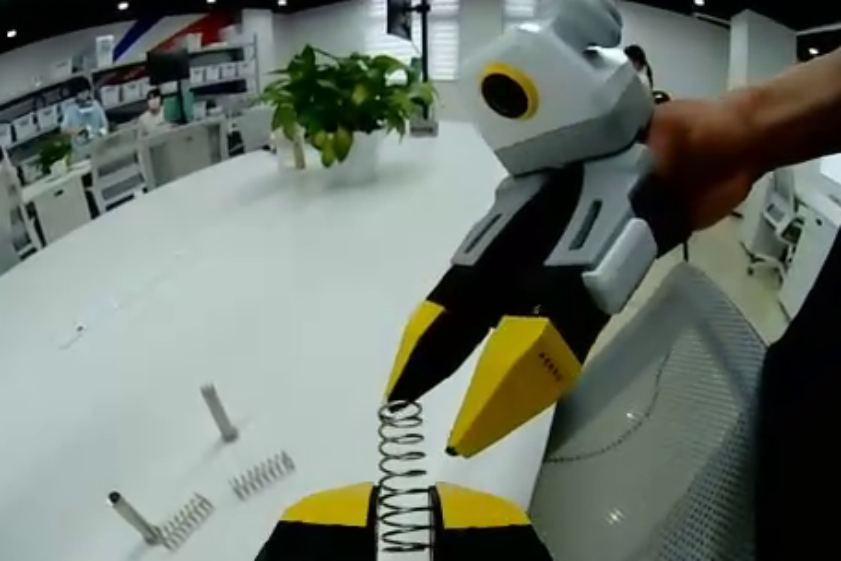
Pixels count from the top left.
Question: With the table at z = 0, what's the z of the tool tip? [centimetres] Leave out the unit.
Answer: 14.3

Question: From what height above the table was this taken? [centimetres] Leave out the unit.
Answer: 25.6

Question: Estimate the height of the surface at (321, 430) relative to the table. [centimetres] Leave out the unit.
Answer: 0.0

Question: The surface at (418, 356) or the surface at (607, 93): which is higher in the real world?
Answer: surface at (607, 93)

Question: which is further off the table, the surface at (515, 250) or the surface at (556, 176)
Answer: surface at (556, 176)

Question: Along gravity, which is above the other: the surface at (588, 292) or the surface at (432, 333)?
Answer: surface at (588, 292)

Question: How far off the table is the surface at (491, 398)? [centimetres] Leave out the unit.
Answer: 16.8

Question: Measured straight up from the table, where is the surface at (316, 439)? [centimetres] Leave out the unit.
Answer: 0.0

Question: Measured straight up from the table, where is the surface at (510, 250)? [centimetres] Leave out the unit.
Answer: 18.4

